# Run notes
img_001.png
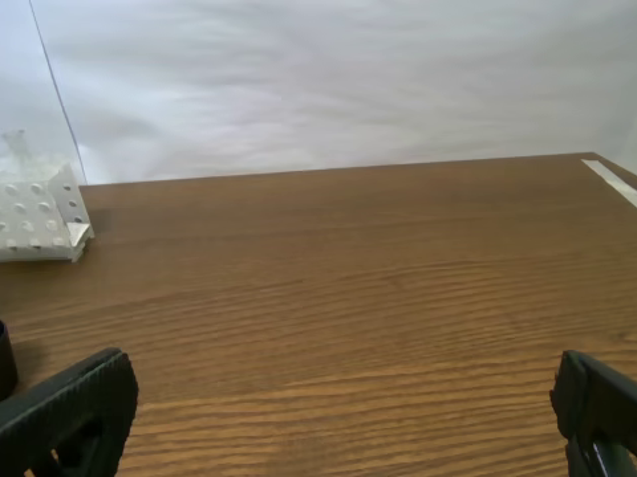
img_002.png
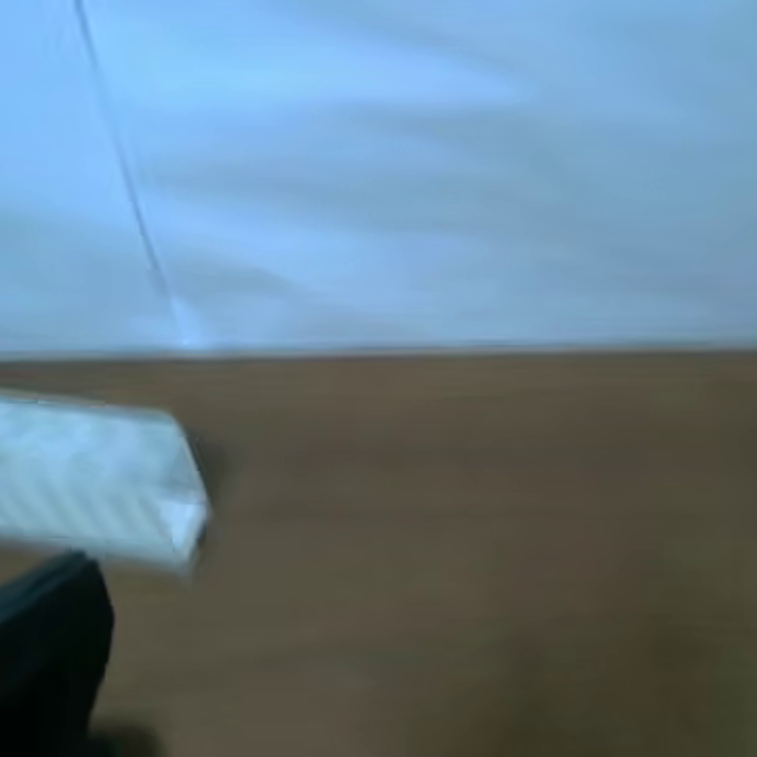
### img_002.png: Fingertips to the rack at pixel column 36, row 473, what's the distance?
41.3 cm

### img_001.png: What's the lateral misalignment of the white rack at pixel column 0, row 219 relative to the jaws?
Left by 34.1 cm

